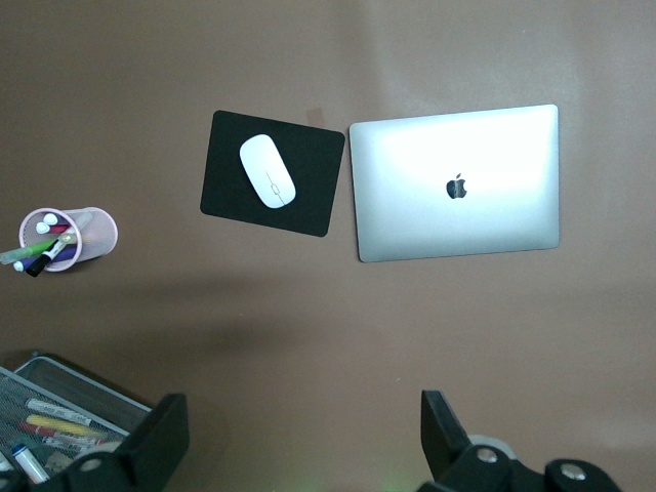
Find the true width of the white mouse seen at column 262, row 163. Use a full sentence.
The white mouse seen at column 262, row 163 measures 5.5cm across.
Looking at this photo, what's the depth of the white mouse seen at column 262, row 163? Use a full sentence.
From where the picture was taken, the white mouse seen at column 262, row 163 is about 59.1cm away.
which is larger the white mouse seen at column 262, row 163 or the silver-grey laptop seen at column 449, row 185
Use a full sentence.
Of the two objects, the white mouse seen at column 262, row 163 and the silver-grey laptop seen at column 449, row 185, the larger is the silver-grey laptop.
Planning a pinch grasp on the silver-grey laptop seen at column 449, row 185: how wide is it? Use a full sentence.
The width of the silver-grey laptop seen at column 449, row 185 is 20.8cm.
